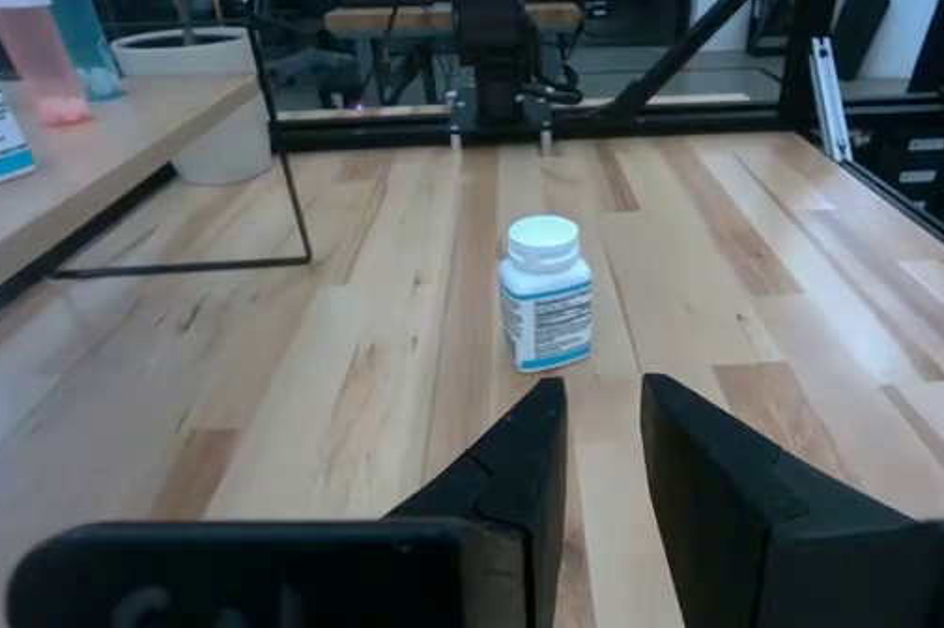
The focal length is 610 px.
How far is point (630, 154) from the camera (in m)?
0.692
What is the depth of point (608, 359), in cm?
37.4
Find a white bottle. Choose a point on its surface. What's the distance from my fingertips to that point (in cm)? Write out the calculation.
Where the fingertips would meet: at (601, 404), depth ≈ 11.0 cm
White bottle: at (546, 279), depth ≈ 33.3 cm
Forward = object depth - fingertip depth = 33.3 - 11.0 = 22.3 cm
Right of the fingertips ≈ -1.0 cm
Down from the fingertips ≈ -2.9 cm
Total distance = sqrt(forward^2 + right^2 + down^2) = sqrt(22.3^2 + (-1.0)^2 + (-2.9)^2) = 22.5 cm
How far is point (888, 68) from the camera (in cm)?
308.0
